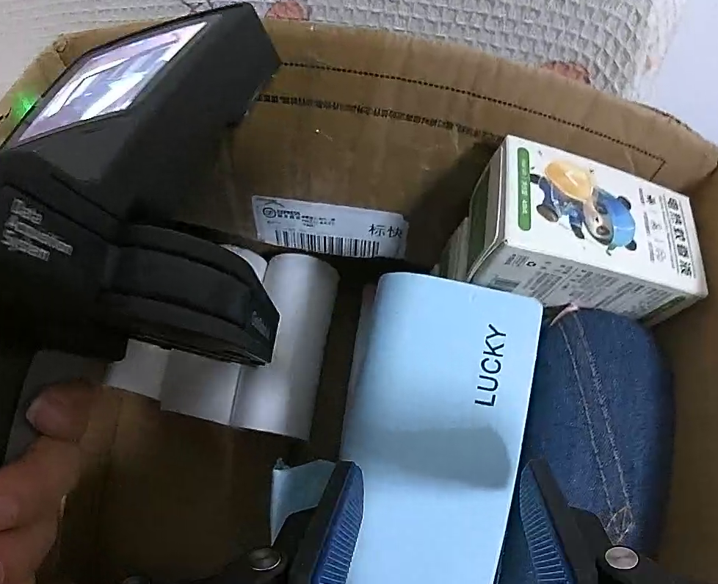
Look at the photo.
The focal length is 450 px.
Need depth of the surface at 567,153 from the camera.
14.7 centimetres
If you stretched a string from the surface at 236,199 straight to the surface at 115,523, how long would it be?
19.7 centimetres
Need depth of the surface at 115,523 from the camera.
21.8 centimetres
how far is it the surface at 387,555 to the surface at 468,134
14.9 centimetres
